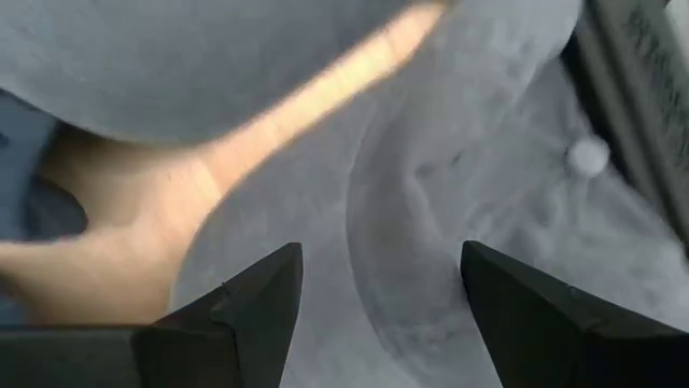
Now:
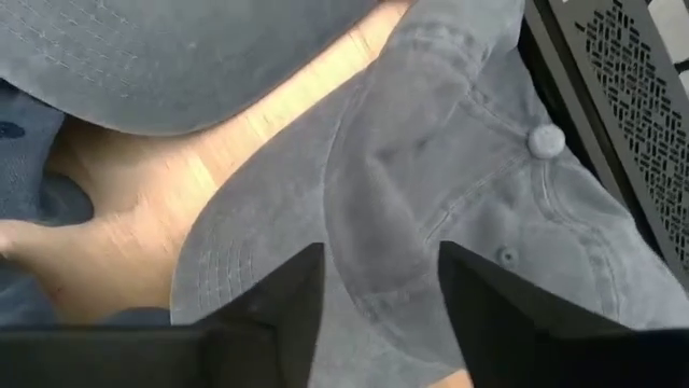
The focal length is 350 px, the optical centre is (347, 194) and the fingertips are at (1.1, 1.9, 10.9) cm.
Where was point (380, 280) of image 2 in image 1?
[409, 311]
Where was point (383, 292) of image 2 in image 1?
[413, 325]
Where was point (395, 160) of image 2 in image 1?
[428, 179]
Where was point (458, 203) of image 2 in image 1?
[486, 221]
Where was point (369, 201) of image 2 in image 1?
[398, 225]
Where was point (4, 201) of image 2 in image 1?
out of view
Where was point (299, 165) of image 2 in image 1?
[319, 176]
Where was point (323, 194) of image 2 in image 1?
[345, 211]
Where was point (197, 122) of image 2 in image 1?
[204, 127]
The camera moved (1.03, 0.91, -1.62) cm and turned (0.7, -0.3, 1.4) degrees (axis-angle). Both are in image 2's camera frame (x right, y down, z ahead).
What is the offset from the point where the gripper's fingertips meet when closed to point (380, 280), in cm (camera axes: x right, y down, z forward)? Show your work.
Same point in image 1: (409, 311)
Lens distortion: small
With the camera's turn undone = (409, 311) rotated by (-0.7, 0.3, -1.4) degrees = (414, 314)
Shift in x = 414 - 380 = 34 px
Pixels from centre = 414 - 347 = 67 px
Depth = (focal length × move right - pixels from centre × move ahead) / shift = (350 × 1.03 - 67 × (-1.62)) / 34 = (360.5 - (-108.54)) / 34 = 469.04 / 34 = 13.8 cm
Right of the camera = (x - centre x) × depth / focal length = (380 - 347) × 13.8 / 350 = 1.3 cm
Down from the camera = (y - centre y) × depth / focal length = (280 - 194) × 13.8 / 350 = 3.4 cm
From the fingertips = (right, down, depth) - fingertips = (1.3, 3.4, 13.8) - (1.1, 1.9, 10.9) = (0.2, 1.5, 2.9) cm
Between the fingers? no
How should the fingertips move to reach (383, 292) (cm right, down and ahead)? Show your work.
Same point in image 1: (413, 325)
Lens distortion: small
With the camera's turn undone = (413, 325) rotated by (-0.7, 0.3, -1.4) degrees = (418, 328)
Shift in y = 328 - 292 = 36 px
Pixels from centre = 328 - 194 = 134 px
Depth = (focal length × move down - pixels from centre × move ahead) / shift = (350 × 0.91 - 134 × (-1.62)) / 36 = (318.5 - (-217.08)) / 36 = 535.58 / 36 = 14.9 cm
Right of the camera = (x - centre x) × depth / focal length = (383 - 347) × 14.9 / 350 = 1.5 cm
Down from the camera = (y - centre y) × depth / focal length = (292 - 194) × 14.9 / 350 = 4.2 cm
From the fingertips = (right, down, depth) - fingertips = (1.5, 4.2, 14.9) - (1.1, 1.9, 10.9) = (0.4, 2.3, 4.0) cm
Between the fingers? no
